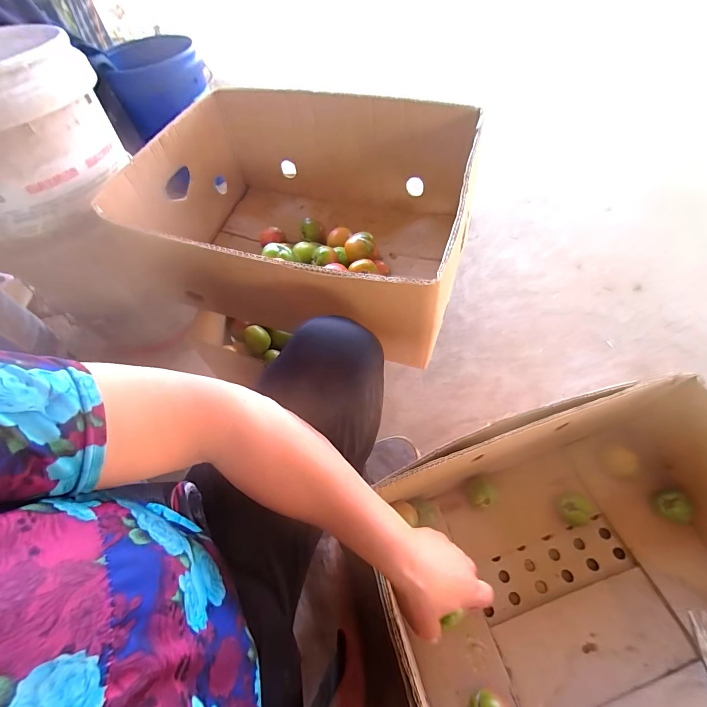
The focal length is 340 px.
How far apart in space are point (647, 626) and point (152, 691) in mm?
659

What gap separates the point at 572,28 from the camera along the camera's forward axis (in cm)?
62.5

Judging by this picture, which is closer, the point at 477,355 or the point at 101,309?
the point at 101,309

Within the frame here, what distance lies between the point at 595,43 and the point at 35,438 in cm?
102.6

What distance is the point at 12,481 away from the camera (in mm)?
166

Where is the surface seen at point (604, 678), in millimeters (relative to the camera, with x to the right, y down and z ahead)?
(349, 451, 473)

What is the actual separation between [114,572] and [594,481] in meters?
0.693

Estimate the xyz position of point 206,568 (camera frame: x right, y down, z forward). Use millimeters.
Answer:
(-112, 165, 261)

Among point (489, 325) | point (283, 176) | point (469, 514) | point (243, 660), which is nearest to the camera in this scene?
point (243, 660)

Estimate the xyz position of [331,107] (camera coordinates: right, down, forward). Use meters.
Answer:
(-0.038, -0.420, 0.580)

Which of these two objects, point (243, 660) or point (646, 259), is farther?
point (646, 259)

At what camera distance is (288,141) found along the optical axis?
66.8 centimetres

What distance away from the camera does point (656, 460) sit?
0.553 m

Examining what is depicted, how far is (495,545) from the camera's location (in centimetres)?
58.1

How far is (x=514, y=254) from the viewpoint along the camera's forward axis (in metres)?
0.951

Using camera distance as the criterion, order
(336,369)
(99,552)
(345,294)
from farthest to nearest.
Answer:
(345,294), (336,369), (99,552)

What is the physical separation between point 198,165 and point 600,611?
1.026 m

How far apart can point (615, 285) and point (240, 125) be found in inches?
37.10

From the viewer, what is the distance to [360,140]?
0.625 m

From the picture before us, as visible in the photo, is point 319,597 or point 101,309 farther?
point 101,309

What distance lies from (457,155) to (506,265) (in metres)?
0.436

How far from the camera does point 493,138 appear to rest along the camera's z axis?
2.887 feet

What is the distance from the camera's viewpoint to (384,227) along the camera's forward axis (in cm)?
69.3
